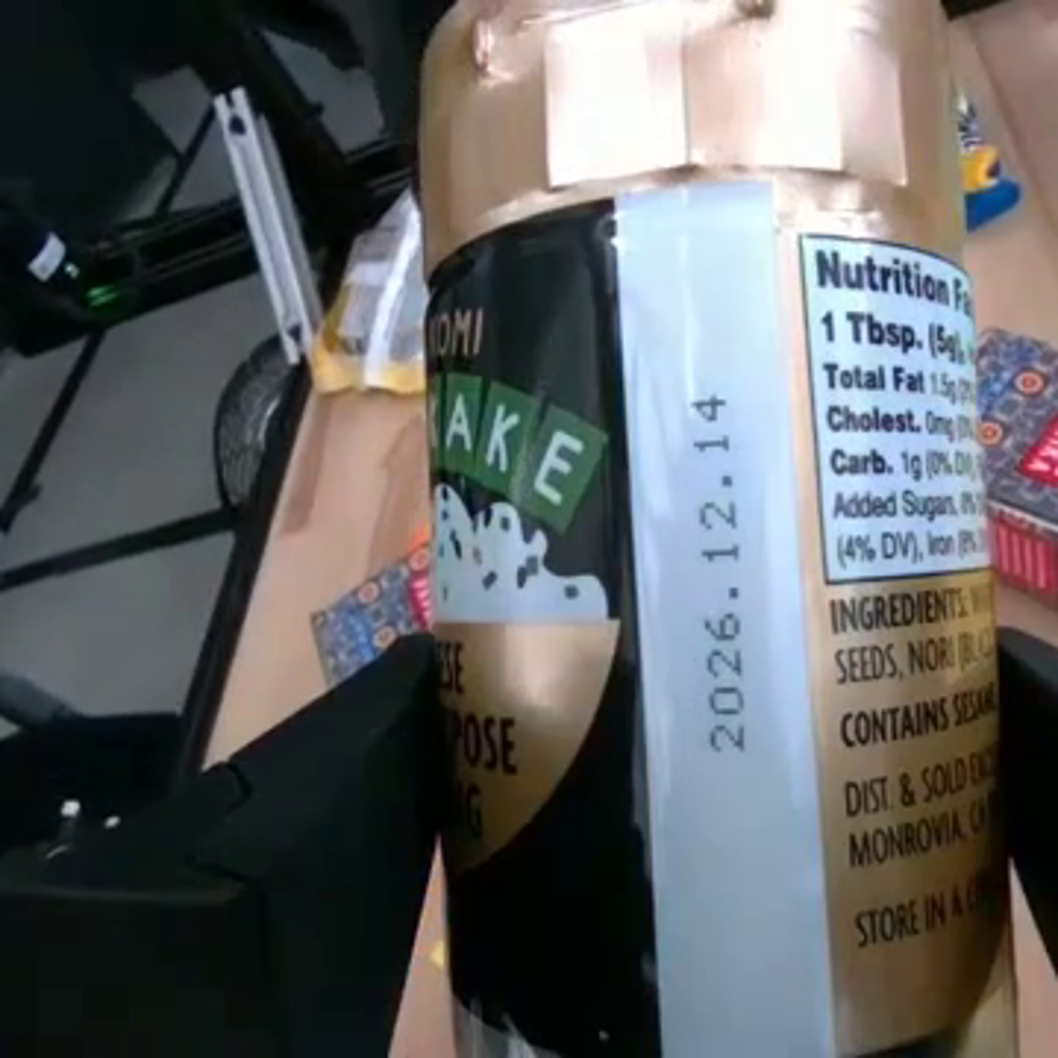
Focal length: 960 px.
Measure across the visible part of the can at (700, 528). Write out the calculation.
Actual size: about 5.1 cm
Edge pixels: (434, 540), (986, 516)
Size in pixels = sqrt((986 - 434)^2 + (540 - 516)^2) = 553 px
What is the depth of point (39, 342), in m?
0.673
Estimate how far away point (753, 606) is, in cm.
7.6
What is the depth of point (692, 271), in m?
0.077
